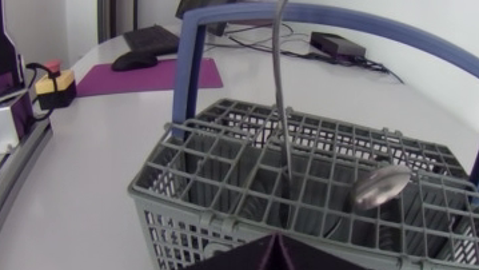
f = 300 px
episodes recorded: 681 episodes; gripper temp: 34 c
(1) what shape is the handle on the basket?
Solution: it's a wide arch that curves over the top of the basket.
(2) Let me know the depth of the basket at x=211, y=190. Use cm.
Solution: 16.3 cm
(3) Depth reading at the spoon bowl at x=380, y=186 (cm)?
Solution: 14.9 cm
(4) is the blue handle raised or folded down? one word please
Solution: raised
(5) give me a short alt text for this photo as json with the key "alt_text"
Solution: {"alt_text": "a grey plastic cutlery basket with a blue handle on a white table, with a mouse on a purple mat behind it"}
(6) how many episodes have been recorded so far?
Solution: 681 episodes
